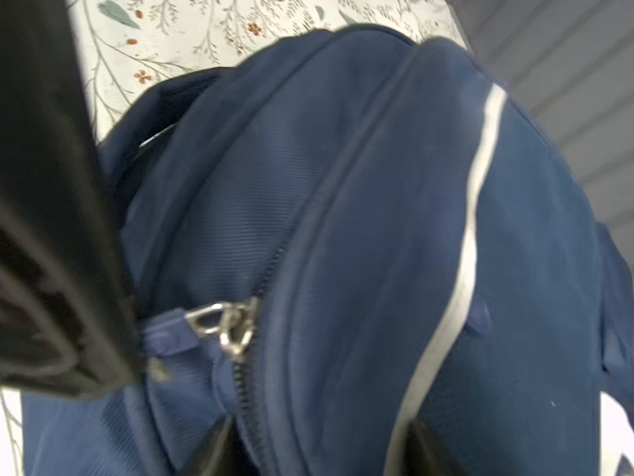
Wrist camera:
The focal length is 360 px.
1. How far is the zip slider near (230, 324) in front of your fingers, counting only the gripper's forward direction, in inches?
0.2 inches
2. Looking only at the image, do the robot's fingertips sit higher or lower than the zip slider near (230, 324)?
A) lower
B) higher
A
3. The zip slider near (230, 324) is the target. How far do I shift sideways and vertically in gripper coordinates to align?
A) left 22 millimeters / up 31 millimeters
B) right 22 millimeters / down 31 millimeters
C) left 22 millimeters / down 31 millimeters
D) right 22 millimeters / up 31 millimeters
A
